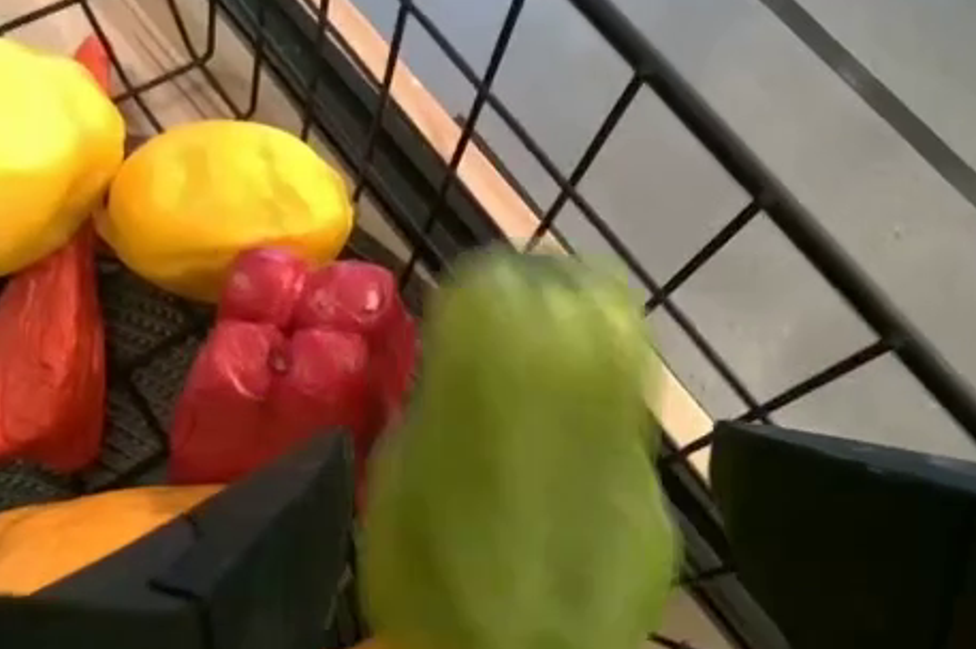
[request] In a depth map coloured red for near and blue for far, would the green fruit at (x=522, y=543) be bluer than the red pepper at (x=33, y=417)?
A: no
B: yes
[reply] A: no
[request] With col = int(2 * x / width), which index would the lemon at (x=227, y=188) get, column 0 or column 1?
A: column 0
B: column 1
[reply] A: column 0
[request] Poking the lemon so it drifts away from the green fruit at (x=522, y=543): right or left side, as the camera sees it?
A: left
B: right
[reply] B: right
